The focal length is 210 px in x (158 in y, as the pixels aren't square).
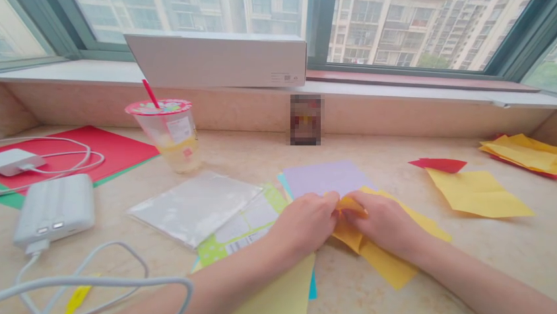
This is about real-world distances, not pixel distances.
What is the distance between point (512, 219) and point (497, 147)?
33.2 cm

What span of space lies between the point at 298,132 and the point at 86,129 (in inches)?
22.89

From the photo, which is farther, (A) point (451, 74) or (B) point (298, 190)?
(A) point (451, 74)

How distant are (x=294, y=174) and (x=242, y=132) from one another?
0.893 ft

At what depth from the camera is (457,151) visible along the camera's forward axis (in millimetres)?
518

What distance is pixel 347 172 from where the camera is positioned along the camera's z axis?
451mm

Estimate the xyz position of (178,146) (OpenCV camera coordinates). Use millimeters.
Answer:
(-176, -27, 415)

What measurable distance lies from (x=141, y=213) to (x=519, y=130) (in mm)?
1029

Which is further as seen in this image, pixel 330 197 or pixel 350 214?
pixel 350 214

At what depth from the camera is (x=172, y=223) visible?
14.09 inches

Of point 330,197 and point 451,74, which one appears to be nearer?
point 330,197

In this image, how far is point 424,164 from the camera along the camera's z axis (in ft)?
1.466

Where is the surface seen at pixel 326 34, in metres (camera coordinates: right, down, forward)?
(0.151, -0.514, 0.603)

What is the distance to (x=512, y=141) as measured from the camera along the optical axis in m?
0.506

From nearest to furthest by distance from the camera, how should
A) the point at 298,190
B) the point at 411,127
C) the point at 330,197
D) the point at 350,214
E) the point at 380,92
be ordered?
the point at 330,197, the point at 350,214, the point at 298,190, the point at 380,92, the point at 411,127

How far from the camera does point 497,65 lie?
0.646 metres

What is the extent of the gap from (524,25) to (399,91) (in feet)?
1.984

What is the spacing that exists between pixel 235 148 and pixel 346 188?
0.976 ft

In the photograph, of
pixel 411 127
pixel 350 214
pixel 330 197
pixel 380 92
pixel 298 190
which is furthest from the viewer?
pixel 411 127

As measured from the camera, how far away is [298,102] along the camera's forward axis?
0.534 metres

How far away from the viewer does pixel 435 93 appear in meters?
0.514

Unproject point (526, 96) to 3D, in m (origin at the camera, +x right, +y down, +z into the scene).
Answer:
(0.745, -0.238, 0.490)

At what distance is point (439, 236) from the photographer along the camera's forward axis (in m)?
0.314
